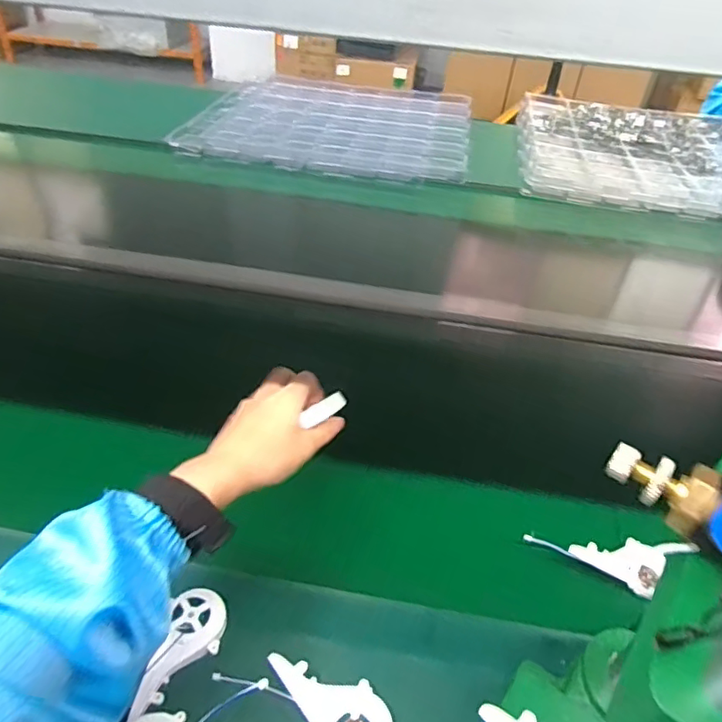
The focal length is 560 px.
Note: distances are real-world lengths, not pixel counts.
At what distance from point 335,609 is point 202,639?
0.338 feet

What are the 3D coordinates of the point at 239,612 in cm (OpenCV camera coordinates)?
(-9.6, 20.0, 44.2)

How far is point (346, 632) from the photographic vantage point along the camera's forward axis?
431 millimetres

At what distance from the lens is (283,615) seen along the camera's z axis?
1.456ft

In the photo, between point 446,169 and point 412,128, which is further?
point 412,128

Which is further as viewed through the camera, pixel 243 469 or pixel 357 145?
pixel 357 145

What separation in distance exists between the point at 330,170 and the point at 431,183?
19.4 centimetres

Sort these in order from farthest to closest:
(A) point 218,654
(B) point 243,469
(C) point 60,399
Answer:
1. (C) point 60,399
2. (A) point 218,654
3. (B) point 243,469

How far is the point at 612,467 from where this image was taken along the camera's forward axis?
16.6 centimetres

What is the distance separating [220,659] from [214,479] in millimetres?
151

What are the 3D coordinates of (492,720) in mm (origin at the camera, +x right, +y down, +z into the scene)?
(64, 175, 272)

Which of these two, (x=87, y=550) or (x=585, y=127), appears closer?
(x=87, y=550)

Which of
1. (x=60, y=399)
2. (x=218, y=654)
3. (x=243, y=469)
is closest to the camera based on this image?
(x=243, y=469)

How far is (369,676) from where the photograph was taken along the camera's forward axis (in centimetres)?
39.9

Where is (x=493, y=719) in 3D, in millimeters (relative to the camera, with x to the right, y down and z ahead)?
(65, 175, 272)

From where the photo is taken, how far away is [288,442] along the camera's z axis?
39.4 centimetres

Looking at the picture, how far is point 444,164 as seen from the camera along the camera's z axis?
104.0 centimetres

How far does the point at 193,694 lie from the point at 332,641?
0.340 ft

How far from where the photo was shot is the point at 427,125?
120.7 centimetres

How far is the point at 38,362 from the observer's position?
107.9 centimetres

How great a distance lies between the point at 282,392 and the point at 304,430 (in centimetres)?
3.6

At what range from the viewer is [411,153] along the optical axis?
108.2 cm

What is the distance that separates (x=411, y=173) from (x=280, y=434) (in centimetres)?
76.9
